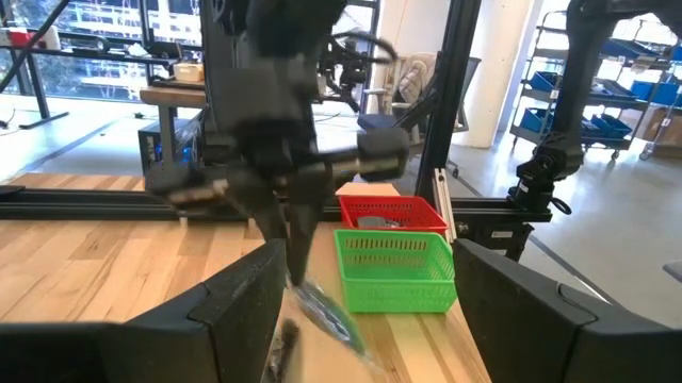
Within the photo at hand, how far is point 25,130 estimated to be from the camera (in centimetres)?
339.0

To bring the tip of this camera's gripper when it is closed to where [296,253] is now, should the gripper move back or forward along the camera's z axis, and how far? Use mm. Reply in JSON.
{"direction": "forward", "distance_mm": 125}

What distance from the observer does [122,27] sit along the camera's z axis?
3576 mm

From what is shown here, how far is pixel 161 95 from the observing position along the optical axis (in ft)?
5.403

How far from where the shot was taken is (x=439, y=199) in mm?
590

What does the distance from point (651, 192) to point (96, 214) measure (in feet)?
15.950

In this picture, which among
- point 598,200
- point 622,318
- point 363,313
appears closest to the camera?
point 622,318

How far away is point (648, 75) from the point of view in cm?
406.7

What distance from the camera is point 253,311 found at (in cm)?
7.5

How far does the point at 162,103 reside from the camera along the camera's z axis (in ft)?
5.460

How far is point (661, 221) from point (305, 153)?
3.866m

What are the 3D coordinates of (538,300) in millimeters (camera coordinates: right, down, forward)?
(38, 21, 68)

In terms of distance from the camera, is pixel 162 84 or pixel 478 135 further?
pixel 478 135

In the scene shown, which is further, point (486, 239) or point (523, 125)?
point (523, 125)

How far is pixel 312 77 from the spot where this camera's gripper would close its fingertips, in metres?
0.139

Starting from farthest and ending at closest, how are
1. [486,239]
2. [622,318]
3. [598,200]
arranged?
[598,200] > [486,239] > [622,318]

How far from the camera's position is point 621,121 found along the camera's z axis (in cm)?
413.2

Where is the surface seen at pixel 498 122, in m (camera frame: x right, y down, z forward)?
(1.839, -0.857, 4.087)

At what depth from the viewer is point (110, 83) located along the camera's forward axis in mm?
3842

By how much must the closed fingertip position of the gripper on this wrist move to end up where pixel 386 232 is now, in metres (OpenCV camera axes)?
(0.050, 0.034, 0.374)

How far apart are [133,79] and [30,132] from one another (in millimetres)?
1110

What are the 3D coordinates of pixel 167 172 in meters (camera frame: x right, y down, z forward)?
(-0.121, -0.015, 0.236)

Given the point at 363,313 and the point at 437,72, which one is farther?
the point at 437,72

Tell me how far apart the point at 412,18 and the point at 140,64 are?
2.935m

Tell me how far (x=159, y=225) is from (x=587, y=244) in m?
2.805

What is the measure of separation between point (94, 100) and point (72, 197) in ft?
13.876

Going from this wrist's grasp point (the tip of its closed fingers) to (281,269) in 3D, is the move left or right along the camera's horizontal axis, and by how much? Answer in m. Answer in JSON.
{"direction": "left", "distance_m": 0.027}
